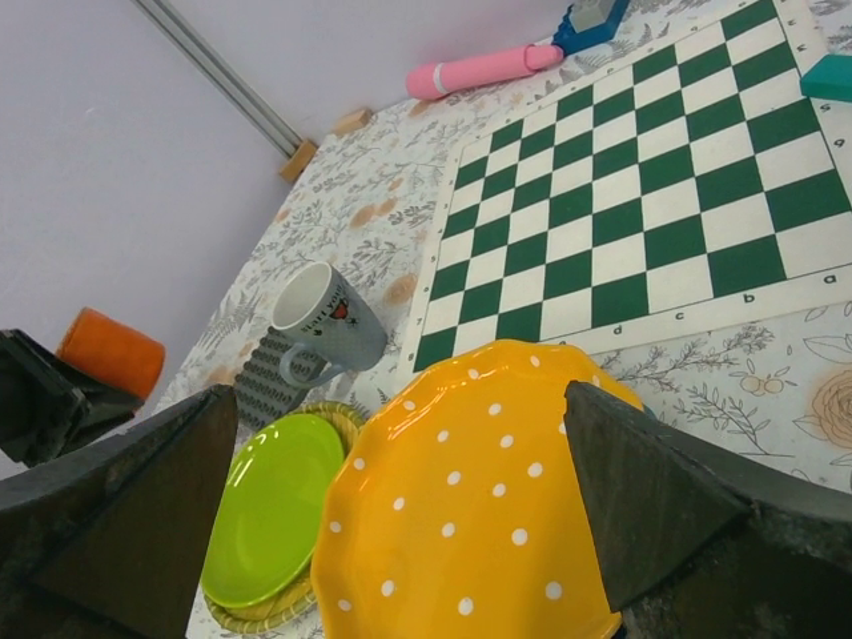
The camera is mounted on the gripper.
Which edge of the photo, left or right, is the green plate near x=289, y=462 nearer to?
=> Left.
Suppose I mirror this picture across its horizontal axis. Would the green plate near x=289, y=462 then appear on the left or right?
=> Left.
